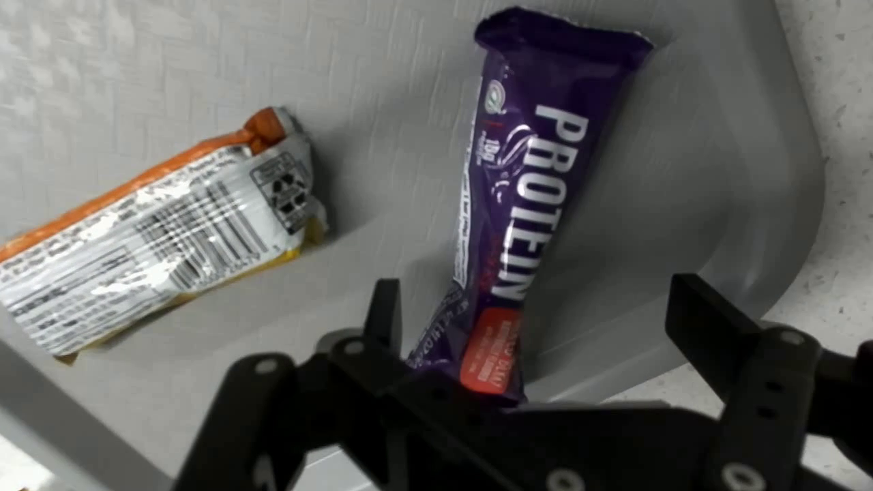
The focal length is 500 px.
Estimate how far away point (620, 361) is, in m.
0.18
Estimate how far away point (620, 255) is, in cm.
17.9
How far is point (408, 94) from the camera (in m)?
0.16
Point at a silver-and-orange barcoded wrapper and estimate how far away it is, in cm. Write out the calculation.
Location: (171, 234)
Edge pixels: (13, 320), (312, 165)
Apparent span = √((312 - 13)² + (320 - 165)²) = 337 px
Actual span ≈ 10.9 cm
Depth = focal length · actual span / apparent span = 500 · 10.9 / 337 = 16.2 cm
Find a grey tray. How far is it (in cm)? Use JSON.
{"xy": [389, 116], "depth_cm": 15.9}
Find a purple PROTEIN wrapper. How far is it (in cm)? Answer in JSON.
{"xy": [535, 194], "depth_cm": 14.3}
